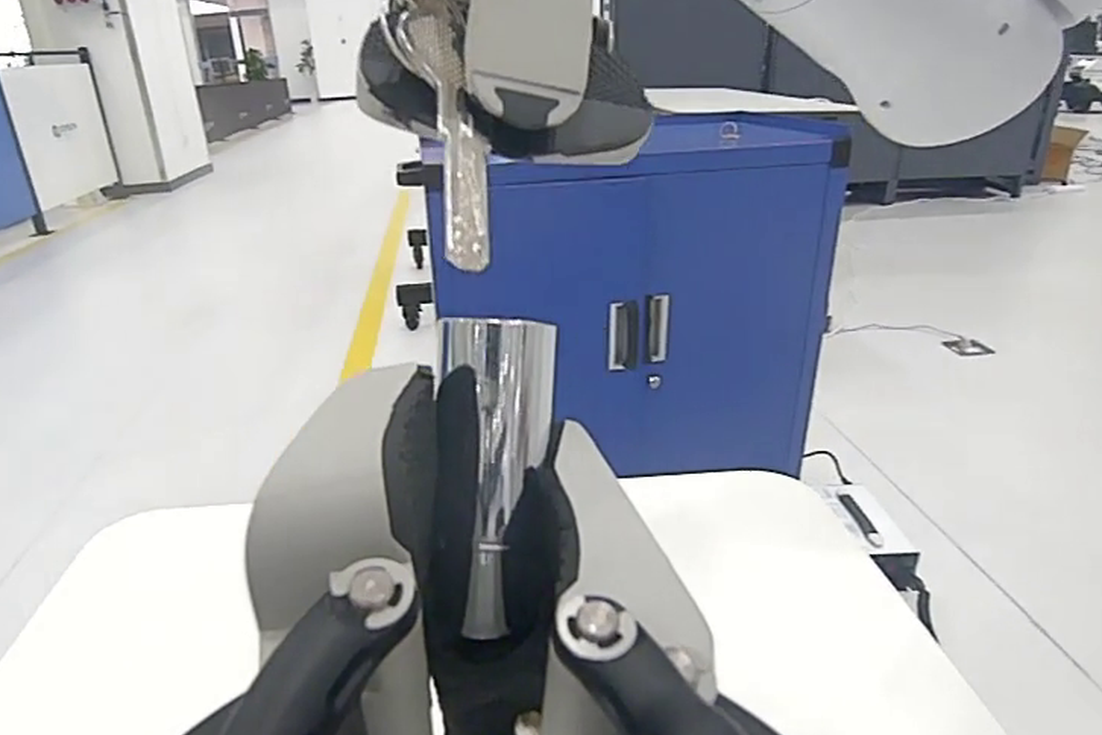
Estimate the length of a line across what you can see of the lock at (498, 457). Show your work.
True size ≈ 4.5 cm
Edges: (498, 319), (498, 627)
Apparent size = 627 - 319 = 308 px
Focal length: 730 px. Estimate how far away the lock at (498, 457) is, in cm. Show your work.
Depth = focal length · true size / apparent size = 730 · 4.5 / 308 = 10.7 cm
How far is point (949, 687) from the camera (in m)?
0.408
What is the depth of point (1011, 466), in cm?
179.0
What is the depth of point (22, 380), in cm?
255.6
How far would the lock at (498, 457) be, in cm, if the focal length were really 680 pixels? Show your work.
Depth = focal length · true size / apparent size = 680 · 4.5 / 308 = 9.9 cm
